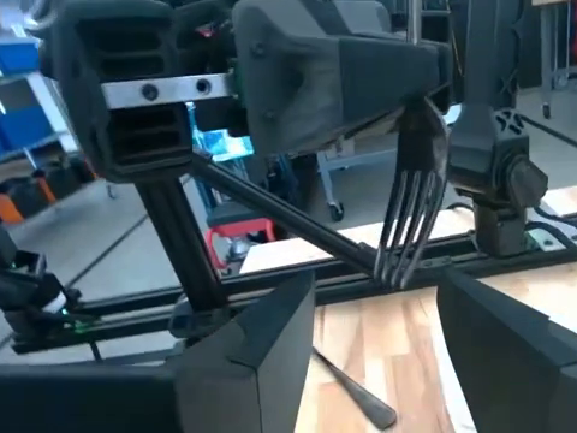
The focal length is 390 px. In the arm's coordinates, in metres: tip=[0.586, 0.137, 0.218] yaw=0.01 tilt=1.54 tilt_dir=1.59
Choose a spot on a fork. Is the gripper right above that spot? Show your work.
Fork: at (415, 197)
Spot straight below the gripper: below the picture
Offset right in the picture ~ 0.023 m
Offset up in the picture ~ 0.070 m
Picture right, in the arm's axes = (cos(yaw), sin(yaw)) = (cos(0.01), sin(0.01)) = (1.000, 0.010)
Picture up, in the arm's axes = (-sin(yaw), cos(yaw)) = (-0.010, 1.000)
Move = offset right * picture right + offset up * picture up = 0.023 * (1.000, 0.010) + 0.070 * (-0.010, 1.000) = (0.022, 0.070) m
Target = tip + move = (0.586, 0.137) + (0.022, 0.070) = (0.608, 0.207) m
Distance to move = sqrt(0.022**2 + 0.070**2) = 0.073 m
Lined up (within 0.02 m)? 0.073 >= 0.02, so no
